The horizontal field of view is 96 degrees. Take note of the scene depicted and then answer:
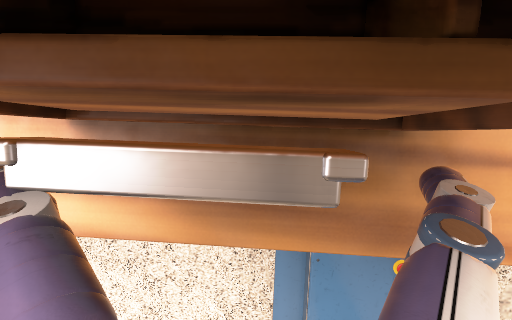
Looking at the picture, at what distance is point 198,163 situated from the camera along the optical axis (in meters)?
0.064

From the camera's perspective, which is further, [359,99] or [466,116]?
[466,116]

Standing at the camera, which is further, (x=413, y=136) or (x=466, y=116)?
(x=413, y=136)

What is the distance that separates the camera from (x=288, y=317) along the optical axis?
75.7cm

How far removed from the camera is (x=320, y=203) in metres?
0.063

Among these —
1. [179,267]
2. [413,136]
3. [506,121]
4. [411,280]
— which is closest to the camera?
[411,280]

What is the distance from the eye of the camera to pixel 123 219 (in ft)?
0.570

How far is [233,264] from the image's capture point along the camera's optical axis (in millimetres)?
965

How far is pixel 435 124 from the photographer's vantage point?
4.56 inches

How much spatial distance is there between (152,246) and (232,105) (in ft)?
3.498

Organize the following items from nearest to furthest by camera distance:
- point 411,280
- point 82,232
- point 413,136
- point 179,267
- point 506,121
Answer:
point 411,280, point 506,121, point 413,136, point 82,232, point 179,267

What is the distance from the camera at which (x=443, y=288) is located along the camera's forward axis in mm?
55

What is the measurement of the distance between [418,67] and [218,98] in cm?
5.0

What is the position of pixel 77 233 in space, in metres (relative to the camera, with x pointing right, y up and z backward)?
(-0.137, -0.057, -0.178)

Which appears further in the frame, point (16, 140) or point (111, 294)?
point (111, 294)

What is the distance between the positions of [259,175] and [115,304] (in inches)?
51.59

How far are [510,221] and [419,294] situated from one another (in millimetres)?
167

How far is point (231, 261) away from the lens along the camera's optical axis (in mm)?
964

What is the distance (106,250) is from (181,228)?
1070mm

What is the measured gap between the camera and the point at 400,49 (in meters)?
0.051

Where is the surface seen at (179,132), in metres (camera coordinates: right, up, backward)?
(-0.054, 0.019, -0.163)

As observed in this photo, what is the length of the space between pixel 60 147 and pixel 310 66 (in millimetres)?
72

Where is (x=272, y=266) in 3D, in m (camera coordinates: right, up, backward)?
(0.068, -0.441, -0.955)
